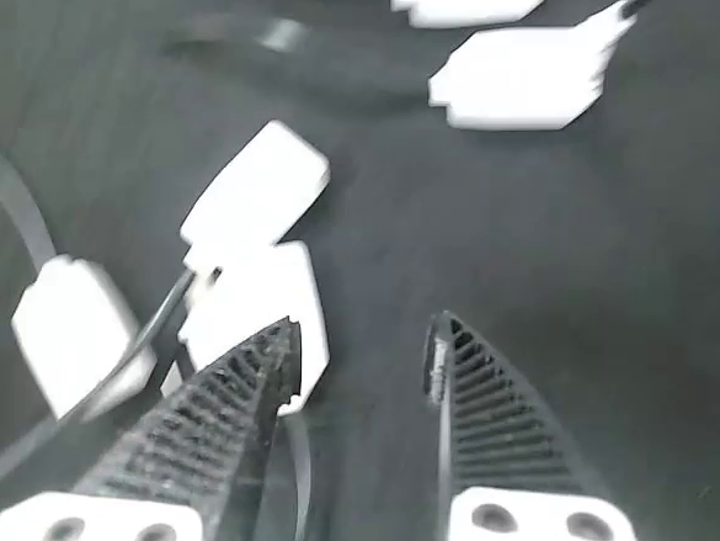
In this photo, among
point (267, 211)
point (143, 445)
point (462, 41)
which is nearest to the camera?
point (143, 445)

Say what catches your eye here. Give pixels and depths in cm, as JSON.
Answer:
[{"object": "outlet block", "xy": [260, 303], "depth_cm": 20.6}]

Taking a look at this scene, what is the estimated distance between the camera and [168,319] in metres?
0.220

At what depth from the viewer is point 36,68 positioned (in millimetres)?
232

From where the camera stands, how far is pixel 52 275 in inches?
8.36

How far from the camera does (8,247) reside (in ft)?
0.738

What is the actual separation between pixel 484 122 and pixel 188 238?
126 mm

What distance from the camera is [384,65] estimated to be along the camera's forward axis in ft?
0.752

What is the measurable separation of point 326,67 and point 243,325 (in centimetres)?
11.1

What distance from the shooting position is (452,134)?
0.226 metres

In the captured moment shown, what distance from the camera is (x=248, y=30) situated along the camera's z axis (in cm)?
23.2

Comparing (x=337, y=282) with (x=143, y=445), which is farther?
(x=337, y=282)

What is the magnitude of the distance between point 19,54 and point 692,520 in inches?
12.78

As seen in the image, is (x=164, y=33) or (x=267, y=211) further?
(x=164, y=33)

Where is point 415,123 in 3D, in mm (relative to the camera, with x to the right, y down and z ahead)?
(22, -60, 226)

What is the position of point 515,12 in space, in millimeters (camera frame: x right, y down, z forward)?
(64, -106, 231)

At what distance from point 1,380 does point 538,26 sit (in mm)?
258

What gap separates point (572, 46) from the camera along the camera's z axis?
209 mm
